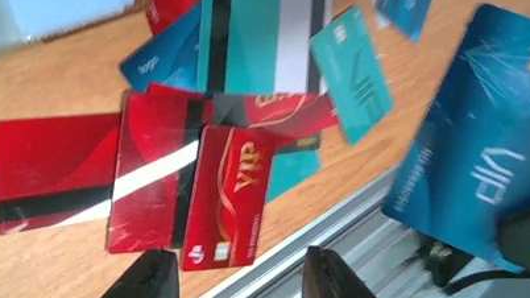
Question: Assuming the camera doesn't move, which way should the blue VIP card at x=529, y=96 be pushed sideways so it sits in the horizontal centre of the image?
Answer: left

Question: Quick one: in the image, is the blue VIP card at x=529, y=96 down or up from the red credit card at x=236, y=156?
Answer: up

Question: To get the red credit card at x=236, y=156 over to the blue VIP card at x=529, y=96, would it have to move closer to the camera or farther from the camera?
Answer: closer

